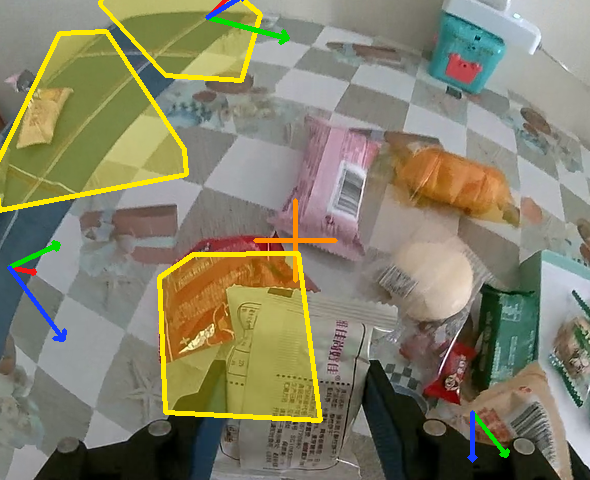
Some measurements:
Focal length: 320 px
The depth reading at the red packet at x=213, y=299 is 0.159 meters.
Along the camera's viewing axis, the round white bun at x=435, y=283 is 0.167 meters out.
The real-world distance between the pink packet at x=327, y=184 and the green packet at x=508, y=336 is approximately 0.153 meters.
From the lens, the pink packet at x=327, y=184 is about 0.199 meters away.
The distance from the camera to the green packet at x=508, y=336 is 0.162 meters.
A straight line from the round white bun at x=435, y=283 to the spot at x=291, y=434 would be 0.116 meters long.
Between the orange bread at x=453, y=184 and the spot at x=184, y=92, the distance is 0.270 meters.
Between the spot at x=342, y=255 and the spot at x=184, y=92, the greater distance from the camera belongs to the spot at x=184, y=92.
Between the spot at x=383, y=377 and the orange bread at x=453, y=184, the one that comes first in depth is the spot at x=383, y=377.
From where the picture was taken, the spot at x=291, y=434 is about 0.097 meters away.
